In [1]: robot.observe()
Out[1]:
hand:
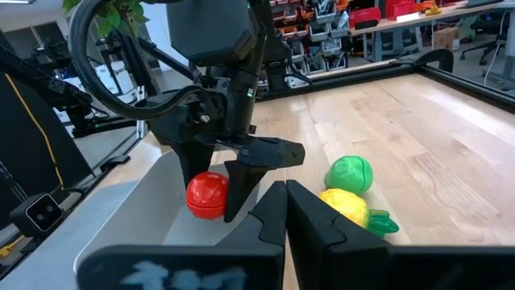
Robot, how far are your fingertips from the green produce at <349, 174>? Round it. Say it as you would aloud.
Twenty-two centimetres

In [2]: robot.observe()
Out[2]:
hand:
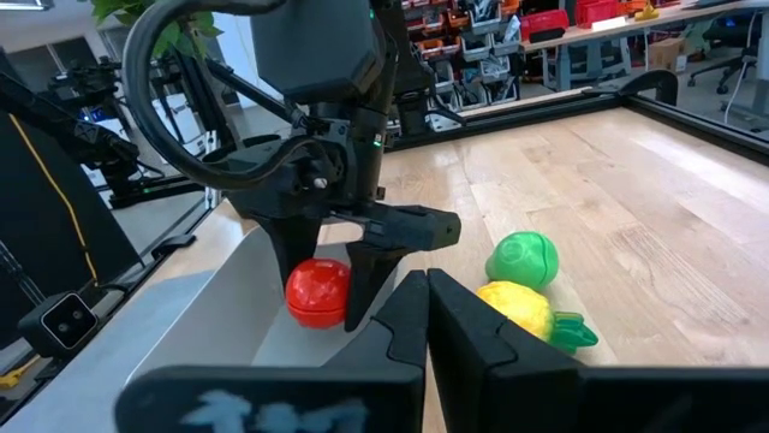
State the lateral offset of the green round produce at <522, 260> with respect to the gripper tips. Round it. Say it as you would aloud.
Right: ten centimetres

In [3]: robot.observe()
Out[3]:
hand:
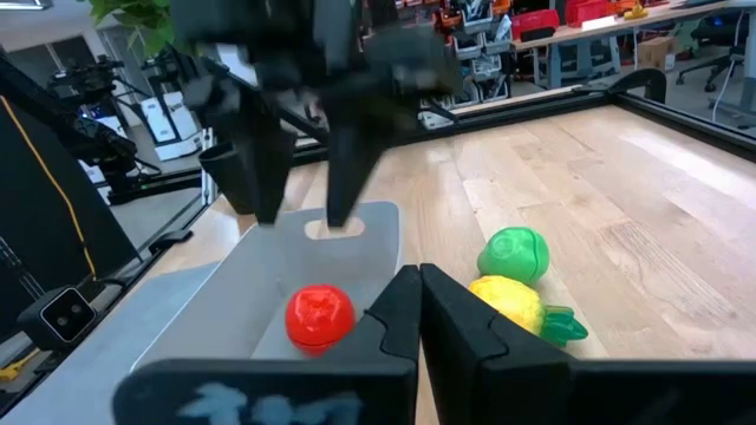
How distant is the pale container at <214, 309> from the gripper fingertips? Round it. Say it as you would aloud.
Twenty-three centimetres

